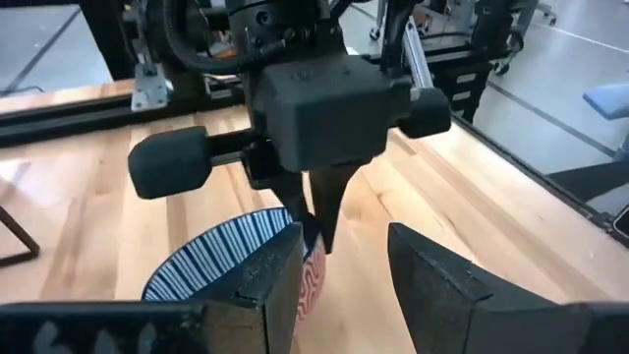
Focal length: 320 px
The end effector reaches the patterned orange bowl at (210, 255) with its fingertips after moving 0.087m left, 0.073m down and 0.099m forward.
